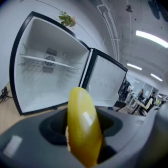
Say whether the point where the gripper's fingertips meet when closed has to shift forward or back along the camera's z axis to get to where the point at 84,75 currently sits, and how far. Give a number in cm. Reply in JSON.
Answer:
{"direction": "forward", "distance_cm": 26.8}

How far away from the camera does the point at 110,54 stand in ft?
9.117

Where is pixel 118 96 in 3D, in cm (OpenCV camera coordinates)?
(33.5, 11.9, 42.6)

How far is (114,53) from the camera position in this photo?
7.812 feet

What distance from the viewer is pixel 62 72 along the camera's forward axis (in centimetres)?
44.7

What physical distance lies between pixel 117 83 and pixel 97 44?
174.9 cm

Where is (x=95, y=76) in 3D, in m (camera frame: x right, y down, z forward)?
(0.086, -0.056, 0.369)

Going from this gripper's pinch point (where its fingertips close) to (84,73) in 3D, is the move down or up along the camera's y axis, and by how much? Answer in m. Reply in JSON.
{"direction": "up", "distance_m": 0.133}

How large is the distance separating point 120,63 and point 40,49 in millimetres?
640

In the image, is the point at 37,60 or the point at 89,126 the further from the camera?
the point at 37,60

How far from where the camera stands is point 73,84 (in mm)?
408

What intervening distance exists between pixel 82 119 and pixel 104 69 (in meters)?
0.385

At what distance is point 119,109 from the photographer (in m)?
0.979

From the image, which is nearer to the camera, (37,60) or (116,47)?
(37,60)

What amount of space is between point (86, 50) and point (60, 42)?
0.187m

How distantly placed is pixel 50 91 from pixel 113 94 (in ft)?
1.938

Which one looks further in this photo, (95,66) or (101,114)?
(95,66)

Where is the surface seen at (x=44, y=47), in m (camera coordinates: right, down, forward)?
(-0.276, -0.263, 0.241)

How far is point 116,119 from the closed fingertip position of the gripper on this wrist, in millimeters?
76

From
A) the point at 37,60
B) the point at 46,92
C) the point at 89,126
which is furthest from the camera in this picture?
the point at 46,92

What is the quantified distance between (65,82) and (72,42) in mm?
348

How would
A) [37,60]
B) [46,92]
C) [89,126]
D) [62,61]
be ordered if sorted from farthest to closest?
[62,61] > [46,92] > [37,60] > [89,126]

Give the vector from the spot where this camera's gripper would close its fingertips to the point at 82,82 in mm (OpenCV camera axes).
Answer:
(-10, -63, 257)

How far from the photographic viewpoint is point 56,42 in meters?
0.241

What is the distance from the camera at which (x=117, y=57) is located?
8.827 feet

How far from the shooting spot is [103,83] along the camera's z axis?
0.403 metres

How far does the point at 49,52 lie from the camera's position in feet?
0.946
